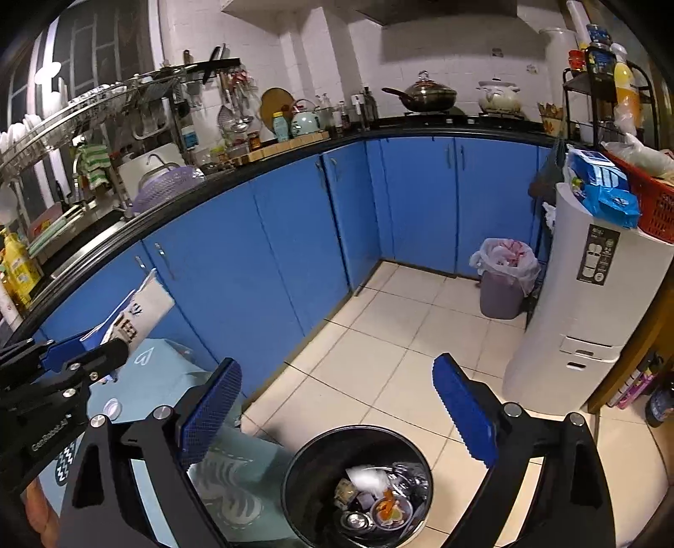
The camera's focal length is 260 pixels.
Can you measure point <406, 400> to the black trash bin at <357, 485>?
Around 46 centimeters.

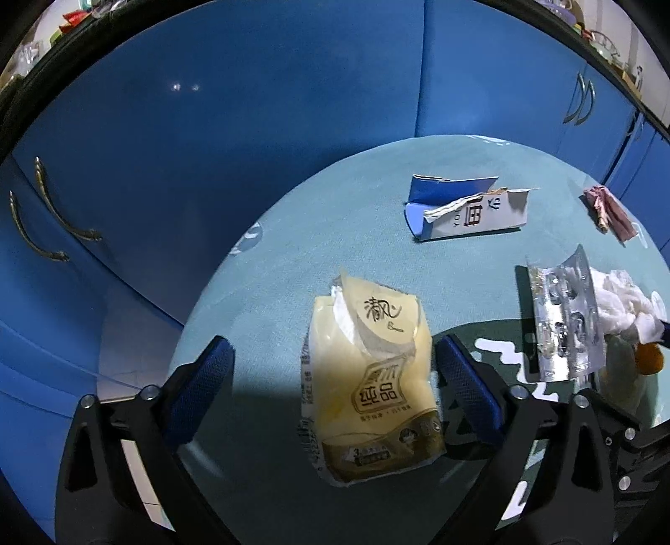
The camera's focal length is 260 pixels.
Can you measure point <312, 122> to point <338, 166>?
Around 4 centimeters.

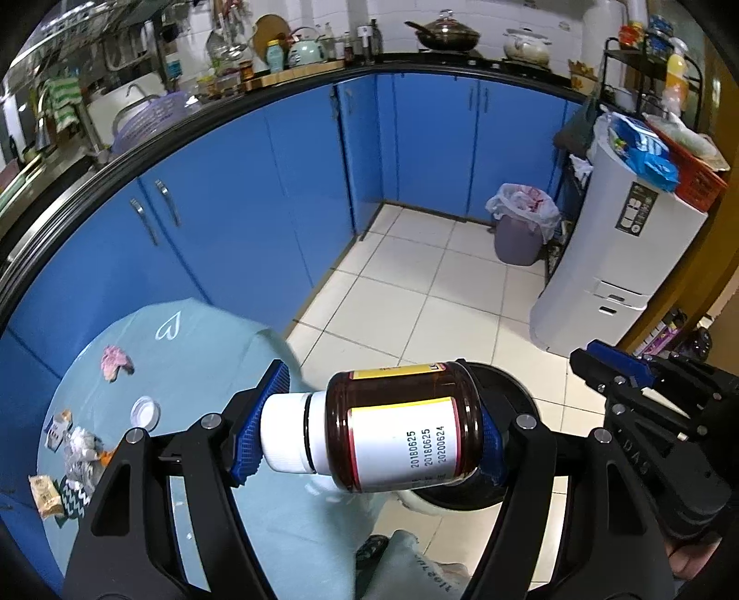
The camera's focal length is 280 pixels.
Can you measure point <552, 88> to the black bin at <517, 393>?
Around 115 centimeters.

